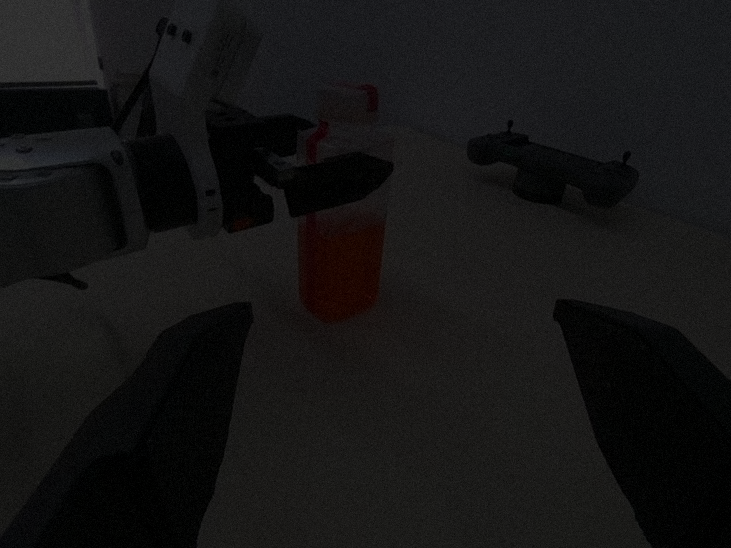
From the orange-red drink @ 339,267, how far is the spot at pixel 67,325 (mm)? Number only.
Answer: 190
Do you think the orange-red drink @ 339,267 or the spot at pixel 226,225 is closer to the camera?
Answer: spot at pixel 226,225
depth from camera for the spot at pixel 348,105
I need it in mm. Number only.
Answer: 267
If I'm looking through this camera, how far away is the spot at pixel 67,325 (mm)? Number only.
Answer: 303
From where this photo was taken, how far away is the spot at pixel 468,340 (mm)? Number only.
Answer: 323
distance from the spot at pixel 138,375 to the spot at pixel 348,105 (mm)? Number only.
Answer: 232
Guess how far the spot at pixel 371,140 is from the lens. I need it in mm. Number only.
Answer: 280
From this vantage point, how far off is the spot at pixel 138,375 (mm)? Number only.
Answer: 68
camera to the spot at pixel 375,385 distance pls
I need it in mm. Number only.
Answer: 278
